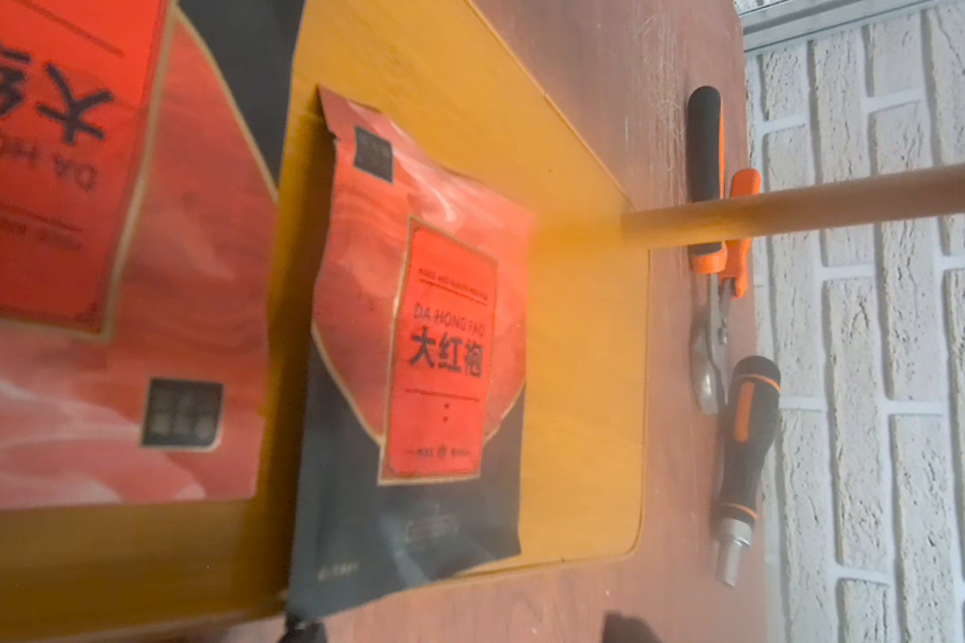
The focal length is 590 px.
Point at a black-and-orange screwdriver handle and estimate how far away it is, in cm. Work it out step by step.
Position in the image: (756, 388)
Opposite edges: (735, 579), (757, 356)
Span in pixels = √((757 − 735)² + (579 − 356)²) = 224 px
Real span ≈ 14.2 cm
Depth = focal length × real span / span in pixels = 590 × 14.2 / 224 = 37.4 cm
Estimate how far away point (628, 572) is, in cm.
25.1
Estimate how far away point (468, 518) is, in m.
0.137
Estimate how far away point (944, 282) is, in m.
0.527
